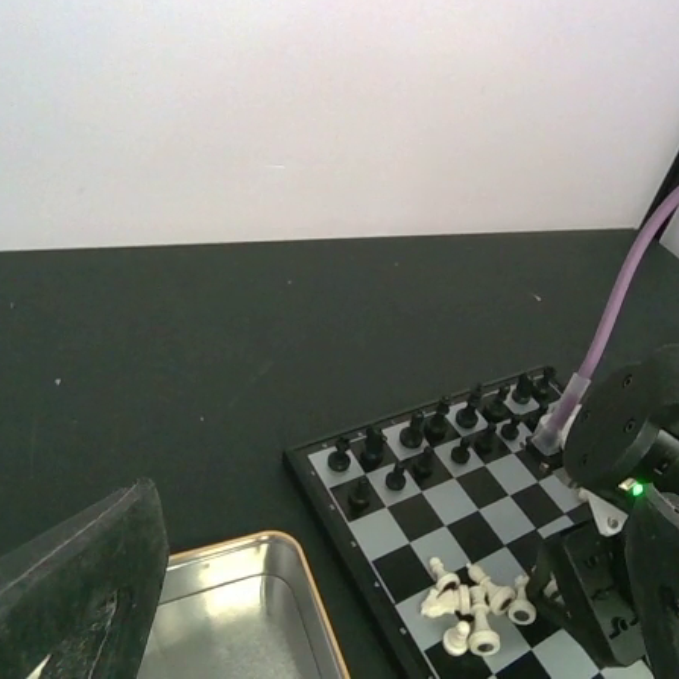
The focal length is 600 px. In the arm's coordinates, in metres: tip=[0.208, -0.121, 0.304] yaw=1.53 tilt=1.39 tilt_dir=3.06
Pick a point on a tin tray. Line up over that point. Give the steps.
Tin tray: pixel (234, 596)
Spot straight below the gripper: below the picture
Offset right in the picture ~ -0.044 m
Offset up in the picture ~ 0.136 m
Picture right, in the arm's axes = (cos(yaw), sin(yaw)) = (cos(1.53), sin(1.53)) = (0.041, 0.999)
Picture up, in the arm's axes = (-sin(yaw), cos(yaw)) = (-0.999, 0.041)
Move = offset right * picture right + offset up * picture up = -0.044 * (0.041, 0.999) + 0.136 * (-0.999, 0.041) = (-0.138, -0.038) m
Target = tip + move = (0.208, -0.121) + (-0.138, -0.038) = (0.070, -0.159) m
Distance to move = sqrt((-0.138)**2 + (-0.038)**2) = 0.143 m
Lined up to begin with (within 0.02 m)? 0.143 >= 0.02, so no
